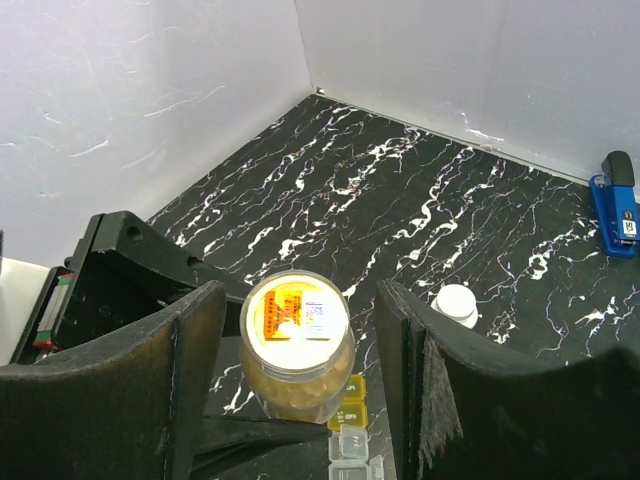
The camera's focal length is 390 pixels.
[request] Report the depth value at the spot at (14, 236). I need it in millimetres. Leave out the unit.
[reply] 573
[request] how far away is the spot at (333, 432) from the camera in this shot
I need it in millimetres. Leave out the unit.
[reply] 406
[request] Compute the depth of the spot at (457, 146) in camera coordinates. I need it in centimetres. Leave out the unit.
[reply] 68.6
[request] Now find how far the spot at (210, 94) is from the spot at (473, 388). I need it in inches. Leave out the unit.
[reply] 29.6
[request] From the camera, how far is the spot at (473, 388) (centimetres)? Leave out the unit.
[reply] 6.0
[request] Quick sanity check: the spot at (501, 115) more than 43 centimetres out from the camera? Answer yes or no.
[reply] yes
